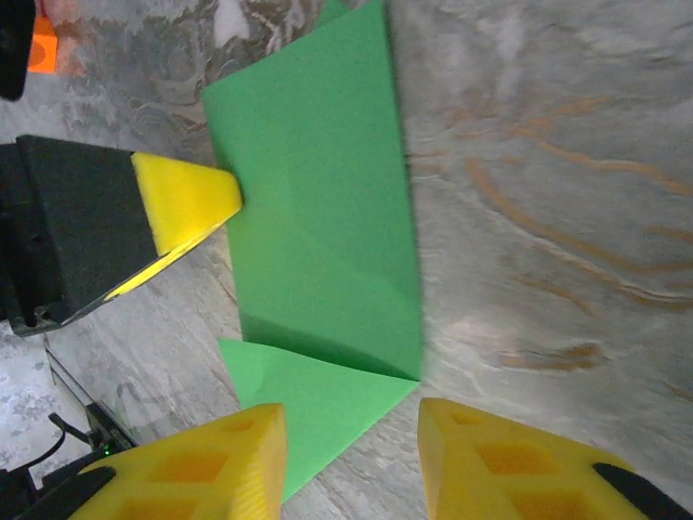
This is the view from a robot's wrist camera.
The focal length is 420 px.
In the gripper's frame of reference, is the green paper at (304, 124) up or down from the jaws' axis, and how much?
Should be 5.4 cm up.
The green paper at (304, 124): left or right of the hand?
Easy: left.
Given the gripper's current pointing direction, how far ahead of the fingertips is the green paper at (304, 124)?
7.0 cm forward.
